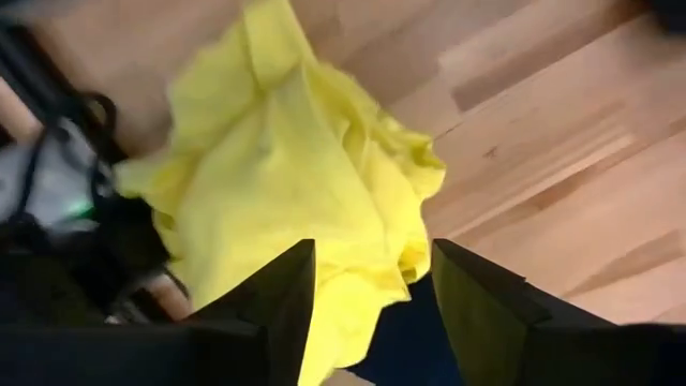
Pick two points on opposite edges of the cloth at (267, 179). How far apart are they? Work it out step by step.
Physical size: about 18.9 cm
Edges: (171, 88), (394, 301)
Apparent size = sqrt((394 - 171)^2 + (301 - 88)^2) = 308 px
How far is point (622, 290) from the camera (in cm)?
31.5
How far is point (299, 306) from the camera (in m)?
0.083
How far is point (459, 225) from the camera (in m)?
0.281
